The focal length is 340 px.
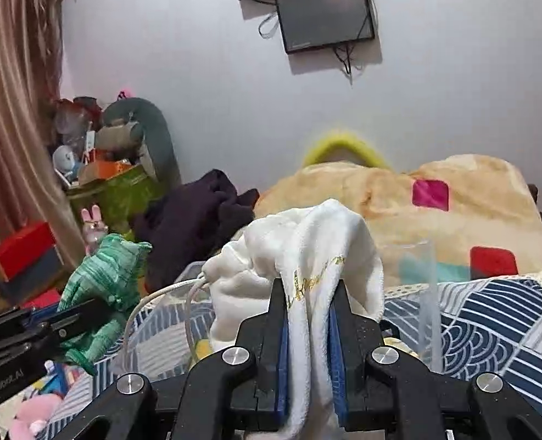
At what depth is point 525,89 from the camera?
1.115 meters

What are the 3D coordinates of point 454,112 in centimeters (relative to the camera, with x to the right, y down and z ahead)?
(80.9, -47.7, 129.7)

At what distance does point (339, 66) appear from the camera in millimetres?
1384

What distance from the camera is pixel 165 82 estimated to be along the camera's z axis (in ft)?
5.554

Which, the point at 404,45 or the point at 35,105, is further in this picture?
the point at 35,105

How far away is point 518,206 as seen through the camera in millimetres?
606

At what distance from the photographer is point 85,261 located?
0.215 meters

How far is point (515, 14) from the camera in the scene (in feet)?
3.200

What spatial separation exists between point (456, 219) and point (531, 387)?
503mm

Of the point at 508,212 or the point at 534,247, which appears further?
the point at 508,212

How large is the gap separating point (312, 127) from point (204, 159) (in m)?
0.640

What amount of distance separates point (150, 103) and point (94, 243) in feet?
3.168

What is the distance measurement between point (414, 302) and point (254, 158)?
150.1 centimetres

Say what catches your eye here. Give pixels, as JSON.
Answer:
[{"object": "white drawstring pouch", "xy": [313, 250]}]

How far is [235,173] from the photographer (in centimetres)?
181.5

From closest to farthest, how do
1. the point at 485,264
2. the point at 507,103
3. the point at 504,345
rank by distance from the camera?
the point at 504,345
the point at 485,264
the point at 507,103

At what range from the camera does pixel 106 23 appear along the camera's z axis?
5.360ft

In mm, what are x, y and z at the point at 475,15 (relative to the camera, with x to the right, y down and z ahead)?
(852, -875, 1057)
